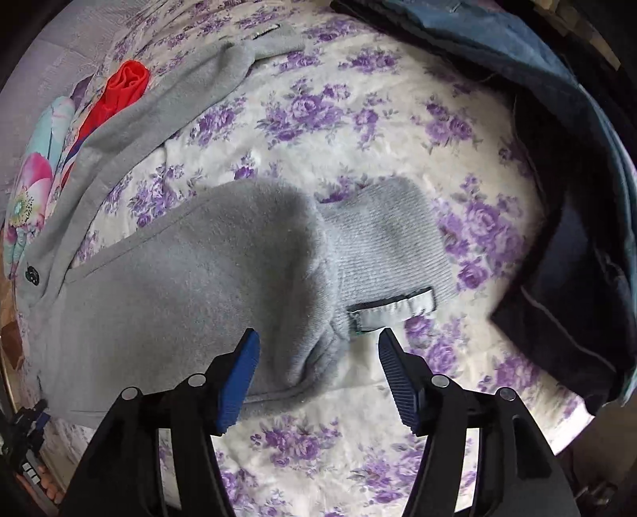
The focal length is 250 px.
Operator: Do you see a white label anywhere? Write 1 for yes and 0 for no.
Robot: 1
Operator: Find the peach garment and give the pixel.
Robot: not in this picture
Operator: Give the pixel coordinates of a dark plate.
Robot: not in this picture
